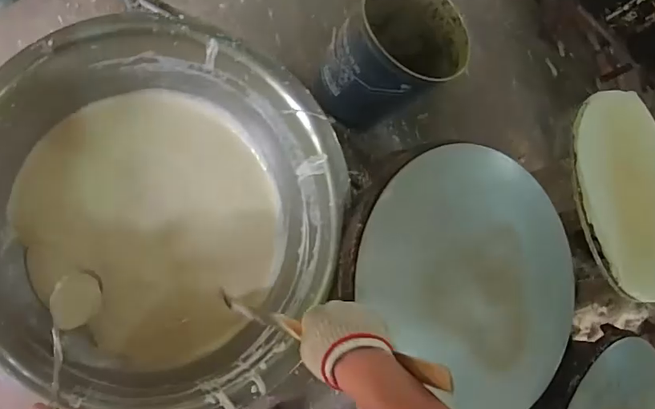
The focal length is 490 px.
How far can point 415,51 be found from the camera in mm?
1575

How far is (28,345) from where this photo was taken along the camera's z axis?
591 millimetres

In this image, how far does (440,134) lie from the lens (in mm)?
1798

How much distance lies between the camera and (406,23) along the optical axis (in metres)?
1.411

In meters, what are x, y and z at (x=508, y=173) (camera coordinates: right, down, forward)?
(0.265, -0.052, 0.679)

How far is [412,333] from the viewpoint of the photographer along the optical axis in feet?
1.997

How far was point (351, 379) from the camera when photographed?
434 mm

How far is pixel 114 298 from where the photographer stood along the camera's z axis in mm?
691

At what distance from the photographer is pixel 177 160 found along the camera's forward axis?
0.726 metres

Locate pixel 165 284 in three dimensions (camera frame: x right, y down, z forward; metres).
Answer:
(-0.248, 0.123, 0.721)

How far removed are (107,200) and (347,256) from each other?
1.206 feet

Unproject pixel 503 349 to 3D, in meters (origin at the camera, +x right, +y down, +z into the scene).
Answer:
(0.265, 0.190, 0.658)

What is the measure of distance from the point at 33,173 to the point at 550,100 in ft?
6.505

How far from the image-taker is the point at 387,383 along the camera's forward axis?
1.401ft
